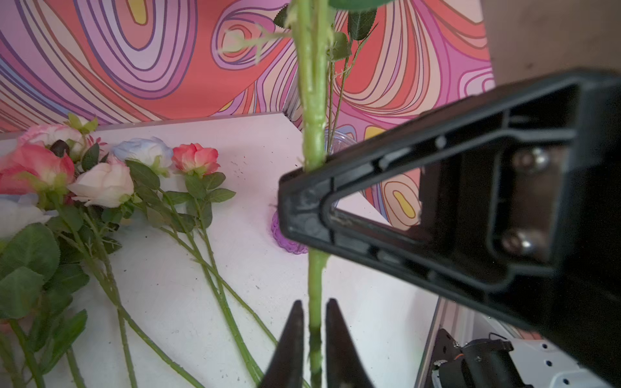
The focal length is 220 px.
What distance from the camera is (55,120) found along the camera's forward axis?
398 millimetres

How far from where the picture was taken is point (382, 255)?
68mm

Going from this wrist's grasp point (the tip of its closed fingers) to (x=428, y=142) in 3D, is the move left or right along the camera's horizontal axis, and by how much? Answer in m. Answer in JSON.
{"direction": "right", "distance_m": 0.034}

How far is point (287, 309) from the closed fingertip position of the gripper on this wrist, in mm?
303

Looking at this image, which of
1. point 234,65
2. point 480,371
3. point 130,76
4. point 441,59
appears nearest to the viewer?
point 480,371

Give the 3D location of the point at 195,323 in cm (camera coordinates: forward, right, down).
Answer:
(29.6, -16.1, 17.1)

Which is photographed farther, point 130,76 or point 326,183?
point 130,76

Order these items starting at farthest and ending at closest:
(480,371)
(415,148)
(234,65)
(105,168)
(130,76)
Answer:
(234,65)
(130,76)
(480,371)
(105,168)
(415,148)

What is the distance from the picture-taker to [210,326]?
0.302 m

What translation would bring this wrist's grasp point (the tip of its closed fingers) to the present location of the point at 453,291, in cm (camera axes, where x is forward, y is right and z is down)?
(-2.8, 4.4, -2.2)

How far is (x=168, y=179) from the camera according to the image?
41.5 cm

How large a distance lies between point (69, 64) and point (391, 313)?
72.7 centimetres

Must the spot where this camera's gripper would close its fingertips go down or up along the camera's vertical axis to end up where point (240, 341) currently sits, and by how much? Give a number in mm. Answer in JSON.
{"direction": "down", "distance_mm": 148}

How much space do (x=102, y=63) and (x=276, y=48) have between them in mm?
403

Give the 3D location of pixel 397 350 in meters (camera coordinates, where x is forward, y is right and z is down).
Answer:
(0.404, 0.158, 0.278)

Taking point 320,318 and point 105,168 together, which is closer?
point 320,318

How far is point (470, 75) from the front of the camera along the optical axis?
1.606ft

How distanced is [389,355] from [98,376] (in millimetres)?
411

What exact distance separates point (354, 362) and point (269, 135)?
25.61 inches

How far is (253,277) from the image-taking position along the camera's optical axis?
0.369 metres

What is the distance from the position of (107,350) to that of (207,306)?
10.6 centimetres

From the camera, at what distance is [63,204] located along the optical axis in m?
0.266

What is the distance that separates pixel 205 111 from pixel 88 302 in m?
0.474

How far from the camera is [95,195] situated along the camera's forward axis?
273 mm

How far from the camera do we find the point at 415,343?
0.428 m

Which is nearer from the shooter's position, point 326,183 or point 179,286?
point 326,183

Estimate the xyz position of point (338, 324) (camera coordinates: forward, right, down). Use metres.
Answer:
(0.077, 0.009, 0.045)
